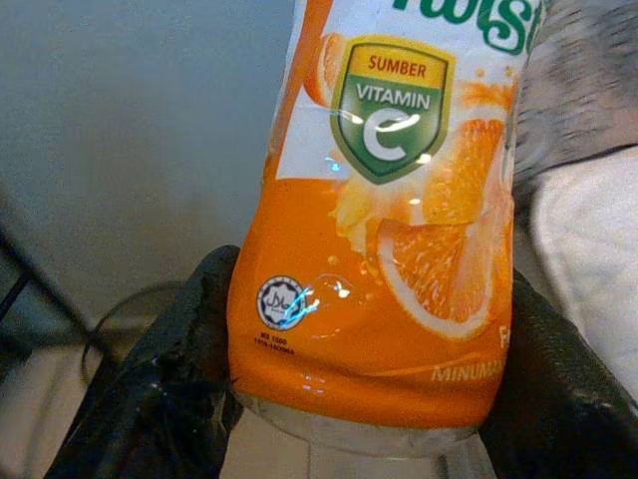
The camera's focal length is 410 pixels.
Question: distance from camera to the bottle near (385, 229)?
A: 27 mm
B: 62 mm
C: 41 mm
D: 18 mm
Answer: B

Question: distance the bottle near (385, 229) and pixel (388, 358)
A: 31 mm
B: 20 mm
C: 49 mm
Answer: B

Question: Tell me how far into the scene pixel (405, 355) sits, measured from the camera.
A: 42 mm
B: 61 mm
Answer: B

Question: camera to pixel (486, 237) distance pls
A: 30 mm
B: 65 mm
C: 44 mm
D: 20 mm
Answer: B

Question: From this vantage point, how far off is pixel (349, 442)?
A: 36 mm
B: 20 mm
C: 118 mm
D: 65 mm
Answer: D

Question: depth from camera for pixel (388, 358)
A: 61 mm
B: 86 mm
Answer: A

